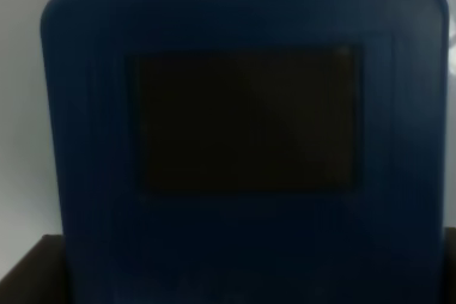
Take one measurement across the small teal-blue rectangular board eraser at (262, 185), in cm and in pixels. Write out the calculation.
True size ≈ 5.2 cm
Edges: (59, 185), (441, 185)
Size in the image = 441 − 59 = 382 px
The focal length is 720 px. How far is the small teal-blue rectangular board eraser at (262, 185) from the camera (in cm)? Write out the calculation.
Depth = focal length × true size ÷ size in the image = 720 × 5.2 ÷ 382 = 9.8 cm
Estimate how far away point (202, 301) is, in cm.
10.1
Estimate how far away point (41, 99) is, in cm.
11.7
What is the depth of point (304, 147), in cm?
9.7
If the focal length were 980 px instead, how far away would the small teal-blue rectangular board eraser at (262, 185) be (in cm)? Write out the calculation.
Depth = focal length × true size ÷ size in the image = 980 × 5.2 ÷ 382 = 13.3 cm
